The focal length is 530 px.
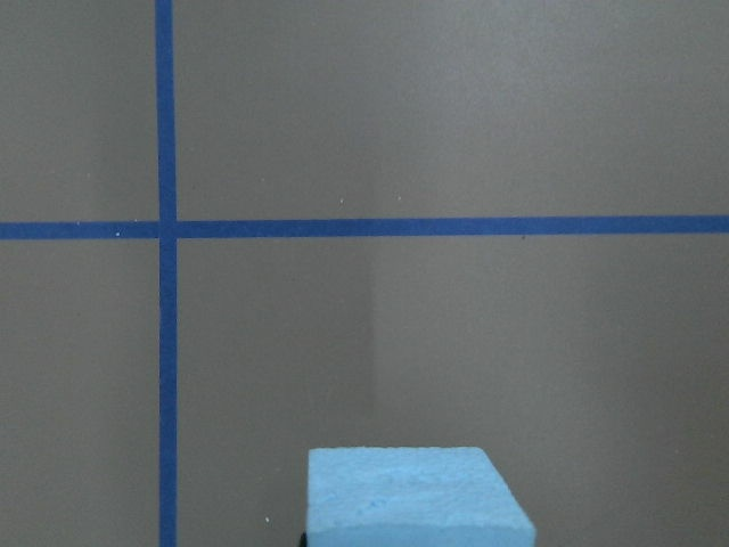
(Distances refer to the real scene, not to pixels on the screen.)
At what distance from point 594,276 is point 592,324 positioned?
2.7 cm

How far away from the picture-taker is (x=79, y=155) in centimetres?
30.1

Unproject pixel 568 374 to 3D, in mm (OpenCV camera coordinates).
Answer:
(113, 57, 292)

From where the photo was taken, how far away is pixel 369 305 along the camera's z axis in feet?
0.970

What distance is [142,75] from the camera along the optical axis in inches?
11.80

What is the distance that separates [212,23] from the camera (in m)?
0.299

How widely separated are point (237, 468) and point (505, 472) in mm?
151

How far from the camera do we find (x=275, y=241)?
0.297 metres

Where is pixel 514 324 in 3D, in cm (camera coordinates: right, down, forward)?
(8.3, 2.9, 29.3)

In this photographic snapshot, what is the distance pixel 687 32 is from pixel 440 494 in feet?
0.948

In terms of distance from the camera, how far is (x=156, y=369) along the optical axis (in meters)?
0.300

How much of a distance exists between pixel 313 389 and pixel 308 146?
137 mm

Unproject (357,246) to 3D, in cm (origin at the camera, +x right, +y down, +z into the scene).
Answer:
(-0.4, -1.4, 29.6)

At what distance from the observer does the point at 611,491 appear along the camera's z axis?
11.46 inches

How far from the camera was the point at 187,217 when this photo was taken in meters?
0.299

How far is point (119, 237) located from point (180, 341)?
0.069m

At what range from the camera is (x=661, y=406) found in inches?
11.42

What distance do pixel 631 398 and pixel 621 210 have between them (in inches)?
4.11
